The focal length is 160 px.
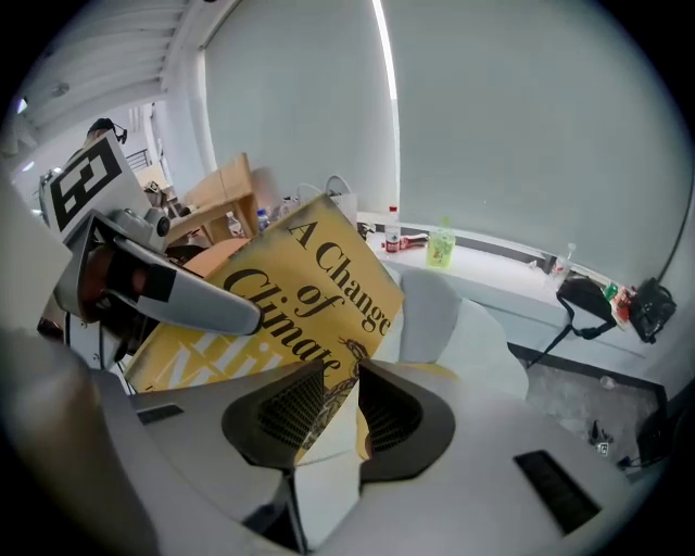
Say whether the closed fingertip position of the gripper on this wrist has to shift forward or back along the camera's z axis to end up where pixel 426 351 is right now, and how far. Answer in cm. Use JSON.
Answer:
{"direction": "forward", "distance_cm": 36.6}

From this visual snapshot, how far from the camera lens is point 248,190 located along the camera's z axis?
35.74 inches

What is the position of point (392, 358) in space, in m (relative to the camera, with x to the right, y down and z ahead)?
(0.146, 0.250, 0.481)

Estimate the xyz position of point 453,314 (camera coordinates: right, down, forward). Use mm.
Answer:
(346, 112, 471)

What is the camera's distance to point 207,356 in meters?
0.079

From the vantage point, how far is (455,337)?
0.465 meters

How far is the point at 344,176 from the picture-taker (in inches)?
32.47

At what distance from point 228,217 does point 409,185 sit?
870 mm

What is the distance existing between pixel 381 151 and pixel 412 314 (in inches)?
29.53

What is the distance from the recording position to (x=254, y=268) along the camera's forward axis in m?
0.104

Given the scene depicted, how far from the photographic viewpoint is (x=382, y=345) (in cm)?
45.1

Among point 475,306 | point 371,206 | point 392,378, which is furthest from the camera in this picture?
point 371,206

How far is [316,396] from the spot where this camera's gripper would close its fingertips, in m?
0.029

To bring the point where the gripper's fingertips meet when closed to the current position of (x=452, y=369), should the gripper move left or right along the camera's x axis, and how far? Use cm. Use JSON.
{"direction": "right", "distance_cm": 34.1}

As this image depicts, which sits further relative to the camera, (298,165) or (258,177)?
(258,177)

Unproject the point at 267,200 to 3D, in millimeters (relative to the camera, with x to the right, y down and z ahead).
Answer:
(-613, -620, 1139)

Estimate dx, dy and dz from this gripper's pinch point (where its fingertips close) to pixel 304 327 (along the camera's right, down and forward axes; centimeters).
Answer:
(-2.4, -1.8, 1.0)

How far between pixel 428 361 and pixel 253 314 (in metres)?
0.561

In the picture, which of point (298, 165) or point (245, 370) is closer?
point (245, 370)

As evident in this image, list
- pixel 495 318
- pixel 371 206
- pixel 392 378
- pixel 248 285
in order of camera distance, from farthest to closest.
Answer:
pixel 371 206, pixel 495 318, pixel 248 285, pixel 392 378

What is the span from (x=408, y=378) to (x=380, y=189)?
909mm

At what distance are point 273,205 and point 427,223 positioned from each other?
1.089m

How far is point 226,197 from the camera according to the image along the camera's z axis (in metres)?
1.052

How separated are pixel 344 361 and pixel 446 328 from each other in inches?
18.82

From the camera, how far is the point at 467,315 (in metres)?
0.467

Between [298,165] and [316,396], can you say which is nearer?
[316,396]

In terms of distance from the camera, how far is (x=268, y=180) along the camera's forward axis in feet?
3.371
